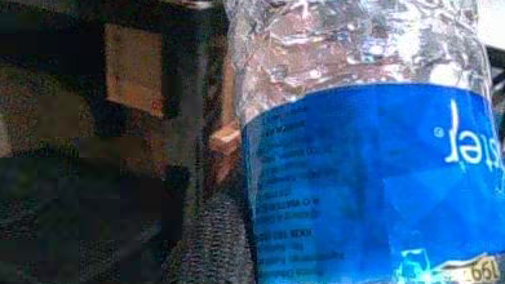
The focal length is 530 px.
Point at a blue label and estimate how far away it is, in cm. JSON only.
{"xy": [376, 181], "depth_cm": 6.8}
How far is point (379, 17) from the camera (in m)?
0.078
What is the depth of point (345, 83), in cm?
7.4
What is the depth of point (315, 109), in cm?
7.2
